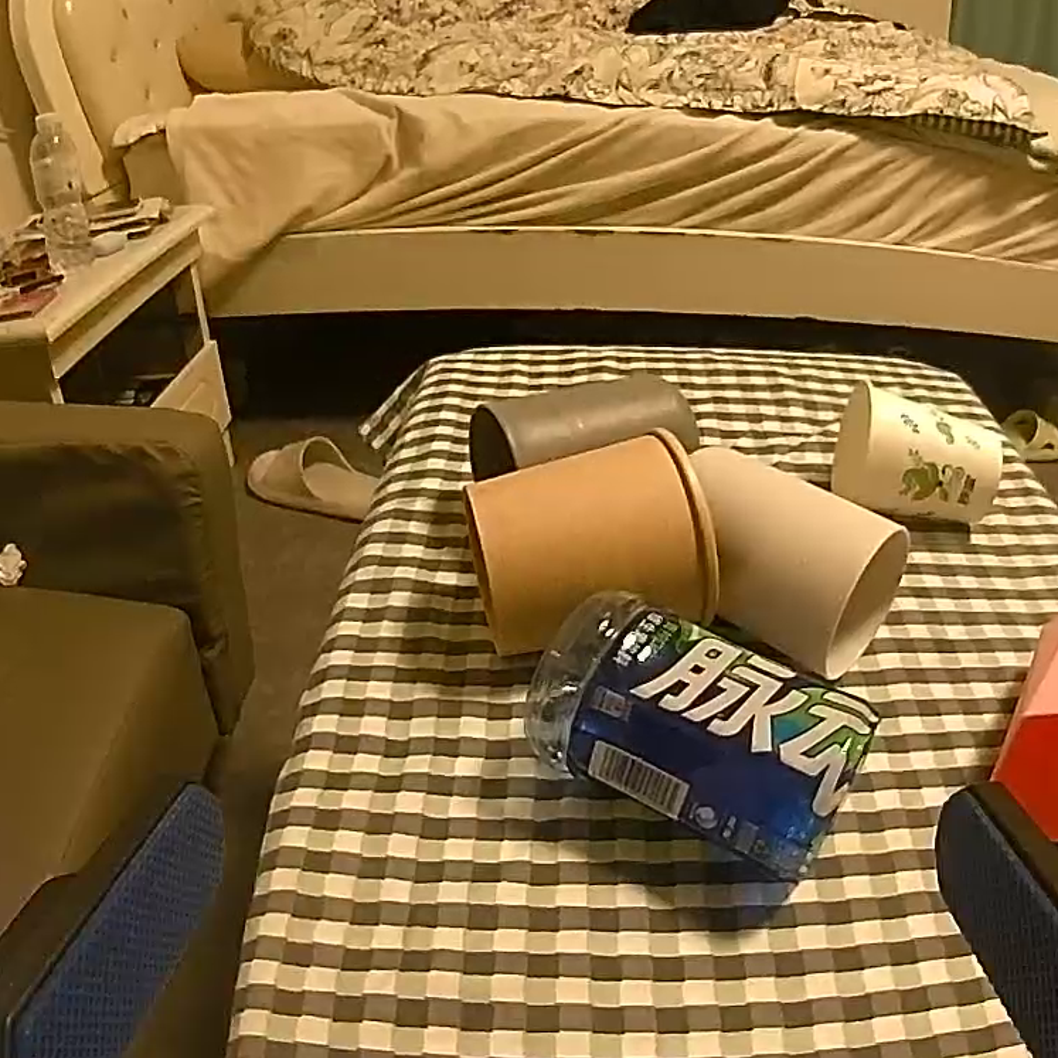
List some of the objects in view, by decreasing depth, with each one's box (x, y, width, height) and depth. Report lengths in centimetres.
white slipper: [246, 435, 132, 86], 132.8 cm
clear water bottle: [30, 113, 63, 160], 86.5 cm
white paper cup: [831, 384, 172, 140], 40.9 cm
brown paper cup: [465, 431, 253, 225], 32.7 cm
white paper cup: [691, 448, 218, 232], 32.5 cm

